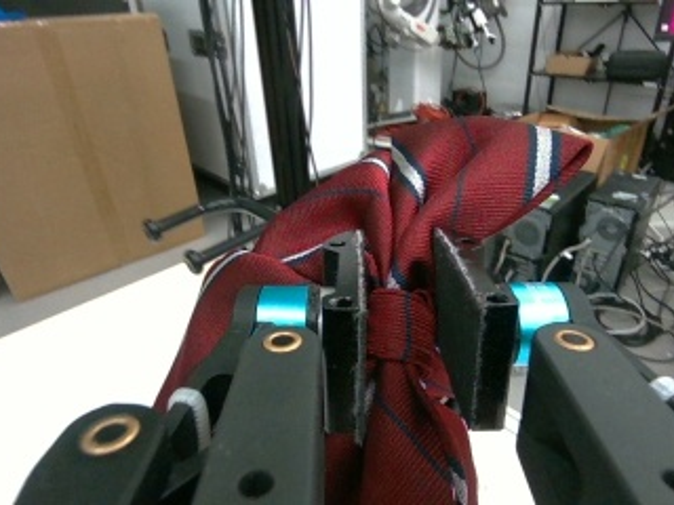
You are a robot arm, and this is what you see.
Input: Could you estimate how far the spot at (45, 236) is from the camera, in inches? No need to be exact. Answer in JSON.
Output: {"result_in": 67}
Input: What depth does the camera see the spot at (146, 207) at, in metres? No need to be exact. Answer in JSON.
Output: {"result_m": 1.88}
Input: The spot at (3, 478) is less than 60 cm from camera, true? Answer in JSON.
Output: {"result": true}
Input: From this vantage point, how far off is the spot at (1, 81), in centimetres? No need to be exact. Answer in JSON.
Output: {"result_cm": 145}
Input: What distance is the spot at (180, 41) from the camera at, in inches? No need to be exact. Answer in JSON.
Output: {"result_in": 84}
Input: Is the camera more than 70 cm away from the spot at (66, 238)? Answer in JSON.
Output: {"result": true}
